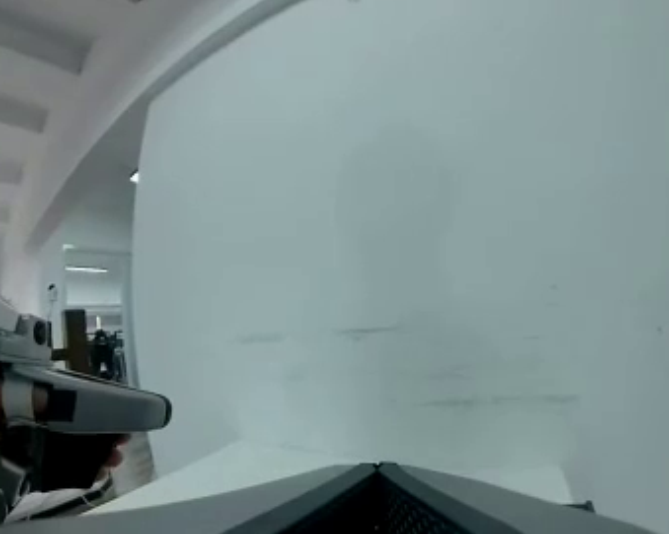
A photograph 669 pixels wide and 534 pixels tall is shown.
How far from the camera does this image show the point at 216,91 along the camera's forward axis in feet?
3.127

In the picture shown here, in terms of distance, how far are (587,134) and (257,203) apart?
0.739 meters

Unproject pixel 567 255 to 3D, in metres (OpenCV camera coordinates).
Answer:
(0.394, -0.036, 0.423)

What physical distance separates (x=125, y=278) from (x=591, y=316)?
4.713m

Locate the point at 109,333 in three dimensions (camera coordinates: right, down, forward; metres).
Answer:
(-3.412, 0.861, 3.979)

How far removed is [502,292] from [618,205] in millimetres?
267

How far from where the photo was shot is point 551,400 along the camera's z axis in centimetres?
39.8

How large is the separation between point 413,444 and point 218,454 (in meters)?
0.496

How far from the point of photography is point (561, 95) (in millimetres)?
452

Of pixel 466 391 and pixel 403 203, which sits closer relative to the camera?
pixel 466 391

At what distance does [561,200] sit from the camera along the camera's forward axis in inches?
17.26

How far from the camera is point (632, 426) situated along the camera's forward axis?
0.311 m

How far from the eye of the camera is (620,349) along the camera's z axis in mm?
351

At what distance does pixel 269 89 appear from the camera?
2.690 ft

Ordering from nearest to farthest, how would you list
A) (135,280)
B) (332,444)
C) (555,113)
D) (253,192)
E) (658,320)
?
(658,320) < (555,113) < (332,444) < (253,192) < (135,280)

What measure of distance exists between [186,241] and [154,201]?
0.288 meters

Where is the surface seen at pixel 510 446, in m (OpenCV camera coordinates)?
(0.317, 0.322, 0.418)

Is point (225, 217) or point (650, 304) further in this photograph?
point (225, 217)

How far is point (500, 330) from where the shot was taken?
46.4 cm

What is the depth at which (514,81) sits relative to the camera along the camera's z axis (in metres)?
0.501

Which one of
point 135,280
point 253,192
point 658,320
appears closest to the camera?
point 658,320

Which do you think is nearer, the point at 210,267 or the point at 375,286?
the point at 375,286

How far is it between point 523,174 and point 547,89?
19.6 cm
